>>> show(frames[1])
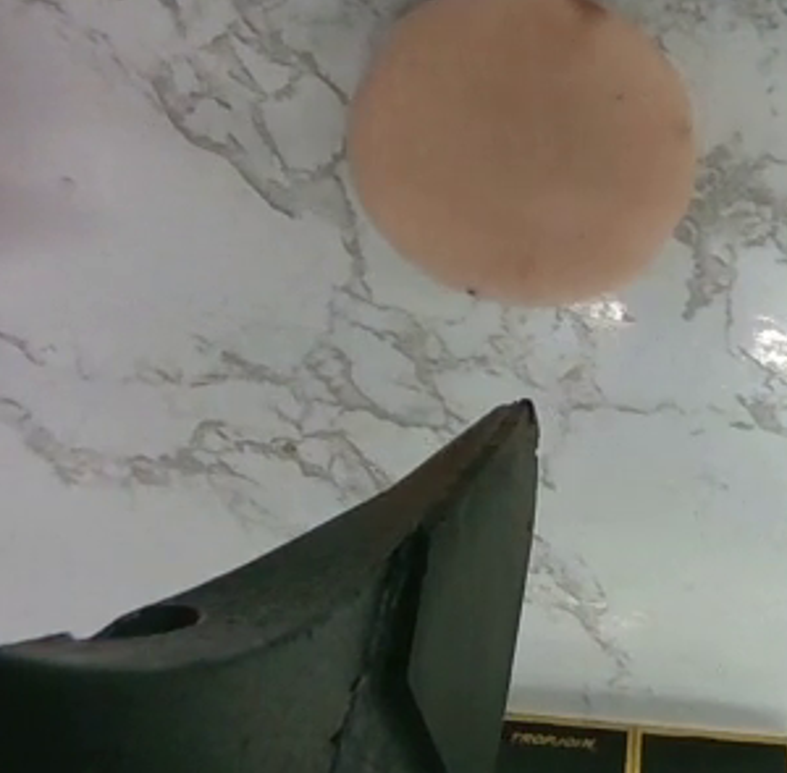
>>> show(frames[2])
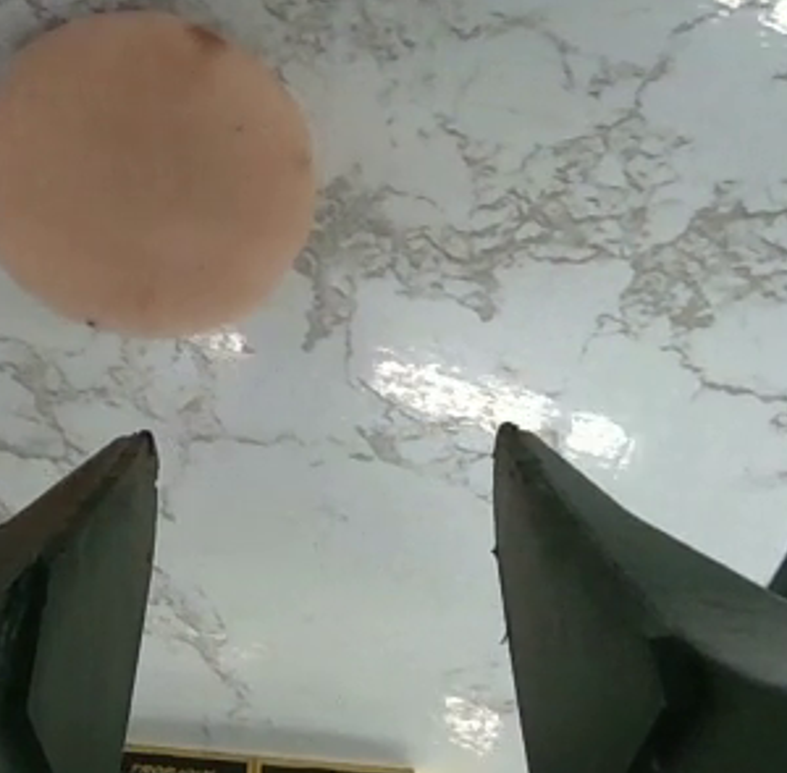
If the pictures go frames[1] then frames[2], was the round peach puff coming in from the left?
no
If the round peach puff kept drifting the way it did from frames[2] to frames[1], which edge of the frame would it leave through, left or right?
right
